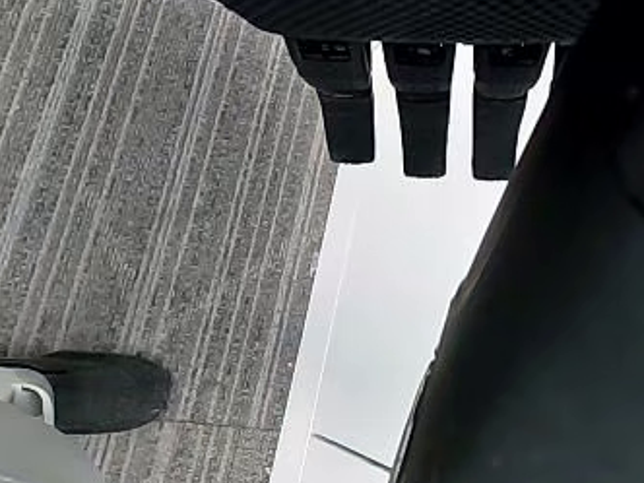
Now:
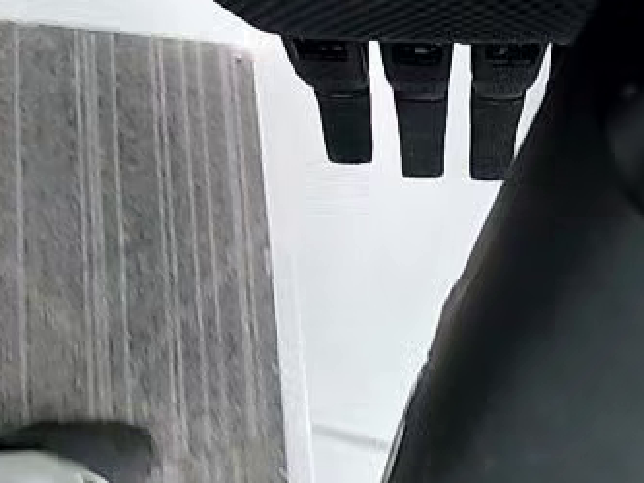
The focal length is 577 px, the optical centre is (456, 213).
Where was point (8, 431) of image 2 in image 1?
[39, 347]
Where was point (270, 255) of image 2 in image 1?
[318, 257]
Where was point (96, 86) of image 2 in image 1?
[217, 61]
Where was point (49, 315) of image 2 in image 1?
[111, 252]
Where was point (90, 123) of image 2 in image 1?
[202, 91]
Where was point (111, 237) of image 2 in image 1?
[187, 198]
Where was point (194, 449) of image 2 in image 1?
[196, 416]
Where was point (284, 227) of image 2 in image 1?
[343, 236]
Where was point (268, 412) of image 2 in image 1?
[272, 404]
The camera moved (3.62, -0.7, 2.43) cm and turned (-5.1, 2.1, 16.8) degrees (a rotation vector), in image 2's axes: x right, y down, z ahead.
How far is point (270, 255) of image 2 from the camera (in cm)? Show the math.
Same point in image 1: (318, 257)
Lens distortion: small
With the camera's turn undone = (318, 257) rotated by (5.1, -2.1, -16.8) degrees = (308, 248)
Shift in x = 308 − 270 = 38 px
Pixels from centre = 308 − 456 = -148 px
Depth = (focal length × move right − pixels from centre × move ahead) / shift = (577 × 3.62 − (-148) × 2.43) / 38 = (2088.74 − (-359.64)) / 38 = 2448.38 / 38 = 64.4 cm
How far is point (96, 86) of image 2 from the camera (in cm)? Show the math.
Same point in image 1: (217, 61)
Lens distortion: small
With the camera's turn undone = (217, 61) rotated by (5.1, -2.1, -16.8) degrees = (143, 85)
Shift in x = 143 − 96 = 47 px
Pixels from centre = 143 − 456 = -313 px
Depth = (focal length × move right − pixels from centre × move ahead) / shift = (577 × 3.62 − (-313) × 2.43) / 47 = (2088.74 − (-760.59)) / 47 = 2849.33 / 47 = 60.6 cm
